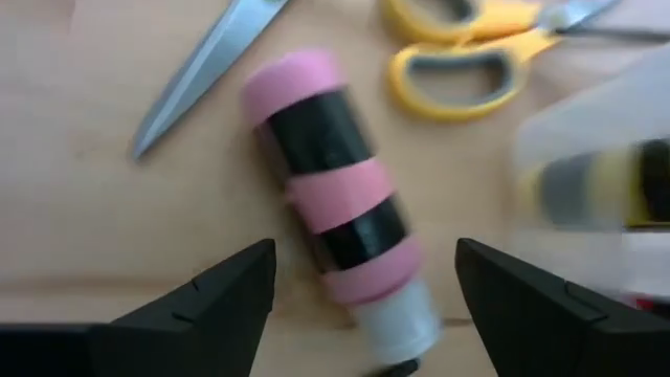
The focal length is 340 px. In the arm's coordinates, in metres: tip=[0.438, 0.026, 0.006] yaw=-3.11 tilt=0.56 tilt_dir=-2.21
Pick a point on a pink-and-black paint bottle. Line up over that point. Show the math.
Pink-and-black paint bottle: at (335, 199)
Going straight down, the gripper lands at: (369, 251)
Gap right in the picture: about -0.013 m
Gap up in the picture: about 0.016 m
Picture right, in the arm's axes = (cos(yaw), sin(yaw)) = (cos(-3.11), sin(-3.11)) = (-1.000, -0.032)
Picture up, in the arm's axes = (-sin(yaw), cos(yaw)) = (0.032, -1.000)
Move = gap right * picture right + gap up * picture up = -0.013 * (-1.000, -0.032) + 0.016 * (0.032, -1.000) = (0.014, -0.016) m
Goal = tip + move = (0.438, 0.026) + (0.014, -0.016) = (0.452, 0.010) m
Length of the move = sqrt(0.014^2 + (-0.016)^2) = 0.021 m
Lined up before the move (within 0.02 m)? 0.021 >= 0.02, so no
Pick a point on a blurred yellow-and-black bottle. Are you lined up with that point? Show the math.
Blurred yellow-and-black bottle: at (607, 189)
Going straight down, the gripper lands at: (369, 251)
Gap right in the picture: about 0.090 m
Gap up in the picture: about 0.021 m
Picture right, in the arm's axes = (cos(yaw), sin(yaw)) = (cos(-3.11), sin(-3.11)) = (-1.000, -0.032)
Picture up, in the arm's axes = (-sin(yaw), cos(yaw)) = (0.032, -1.000)
Move = gap right * picture right + gap up * picture up = 0.090 * (-1.000, -0.032) + 0.021 * (0.032, -1.000) = (-0.089, -0.024) m
Goal = tip + move = (0.438, 0.026) + (-0.089, -0.024) = (0.349, 0.002) m
Length of the move = sqrt((-0.089)^2 + (-0.024)^2) = 0.092 m
Lined up (within 0.02 m)? 0.092 >= 0.02, so no
